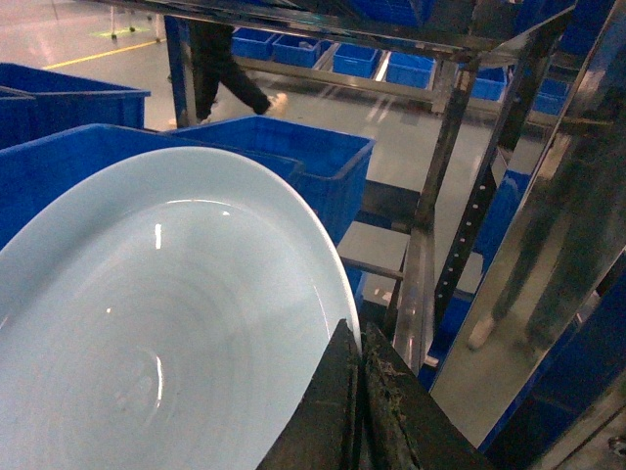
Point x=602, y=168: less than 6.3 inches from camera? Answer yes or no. Yes
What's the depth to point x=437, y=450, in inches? 2.4 inches
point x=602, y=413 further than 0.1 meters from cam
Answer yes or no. Yes
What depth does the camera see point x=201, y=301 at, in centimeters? 14.3 centimeters
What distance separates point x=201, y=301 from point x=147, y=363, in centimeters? 3.0 centimeters
